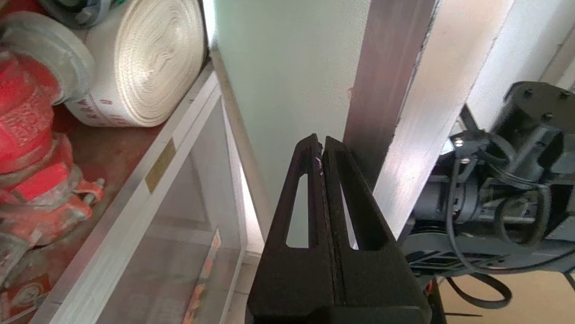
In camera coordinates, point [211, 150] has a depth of 765 mm.
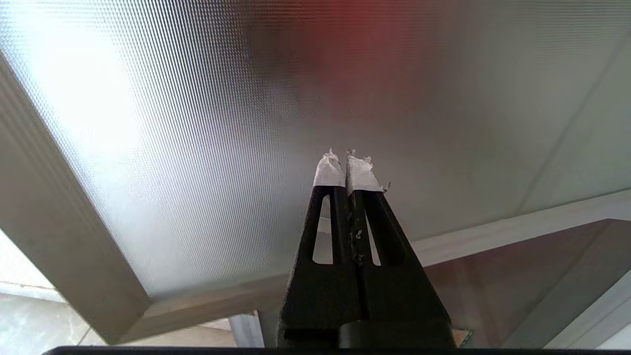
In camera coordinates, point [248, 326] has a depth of 676 mm.
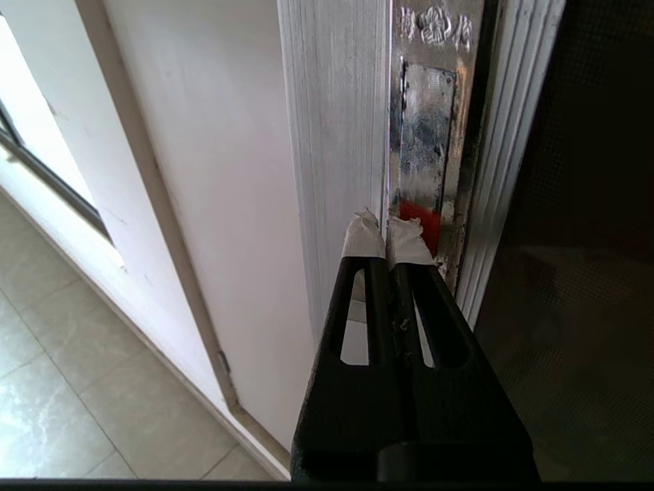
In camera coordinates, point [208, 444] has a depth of 1485 mm.
